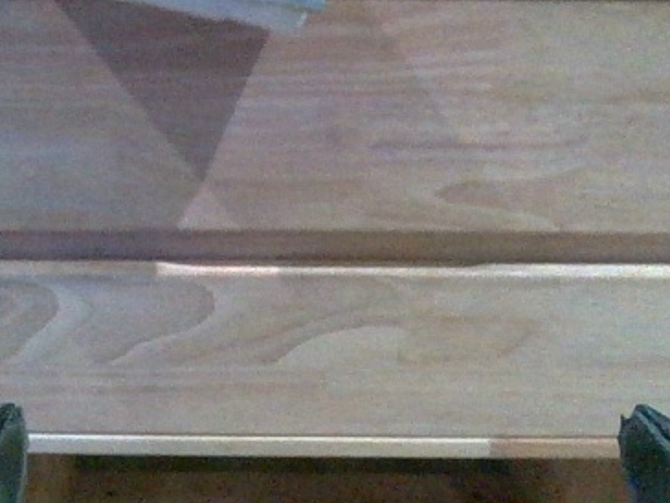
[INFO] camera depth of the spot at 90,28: 35.7 centimetres
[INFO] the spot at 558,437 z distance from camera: 52.4 centimetres
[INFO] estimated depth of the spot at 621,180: 42.1 centimetres
